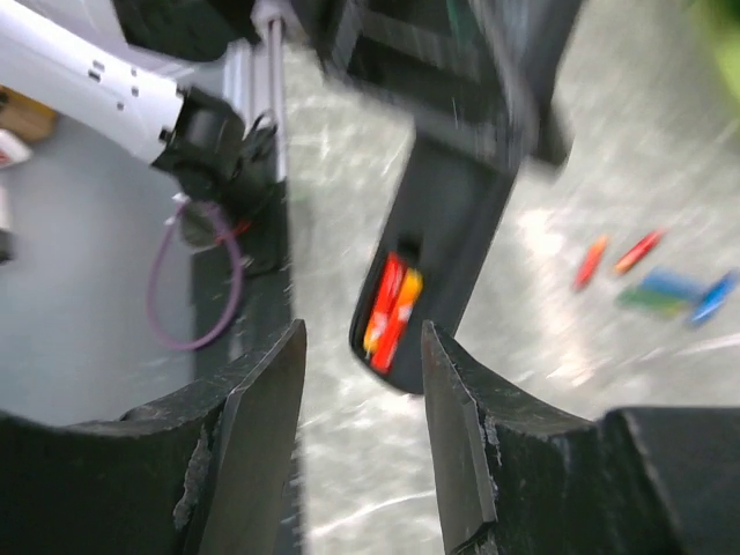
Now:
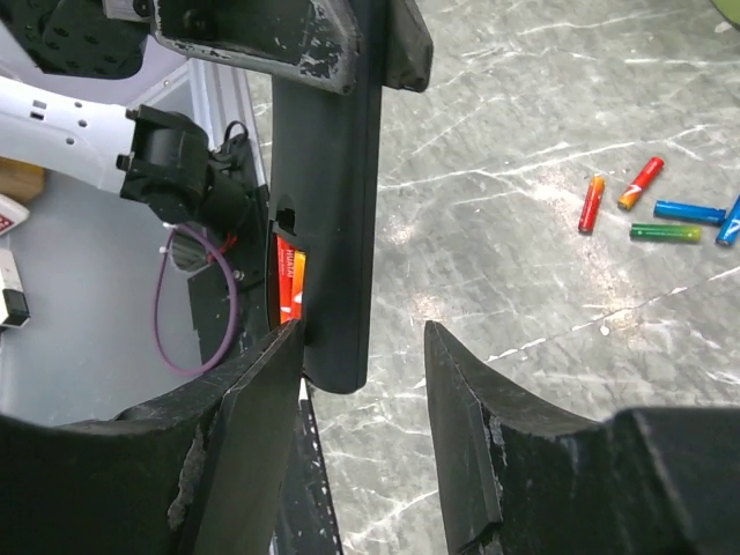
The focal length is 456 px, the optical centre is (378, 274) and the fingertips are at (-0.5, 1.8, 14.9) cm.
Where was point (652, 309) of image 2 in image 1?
[626, 368]
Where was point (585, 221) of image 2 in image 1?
[580, 280]
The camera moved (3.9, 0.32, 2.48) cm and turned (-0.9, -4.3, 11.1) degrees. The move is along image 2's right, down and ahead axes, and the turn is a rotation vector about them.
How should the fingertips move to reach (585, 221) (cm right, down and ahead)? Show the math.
In image 1: (580, 280)
Lens distortion: small
Corrected for the turn = (580, 280) rotated by (0.9, 4.3, -11.1) degrees = (619, 229)
Disparity in x = 619 - 585 = 34 px
Pixels from centre = 619 - 378 = 241 px
Depth = (focal length × move right - pixels from centre × move ahead) / disparity = (456 × 3.9 - 241 × 2.48) / 34 = (1778.4 - 597.68) / 34 = 1180.72 / 34 = 34.7 cm
Right of the camera ≈ 15.9 cm
Down from the camera ≈ -4.1 cm
From the fingertips = (right, down, depth) - fingertips = (15.9, -4.1, 34.7) - (-0.5, 1.8, 14.9) = (16.4, -5.9, 19.8) cm
Between the fingers? no
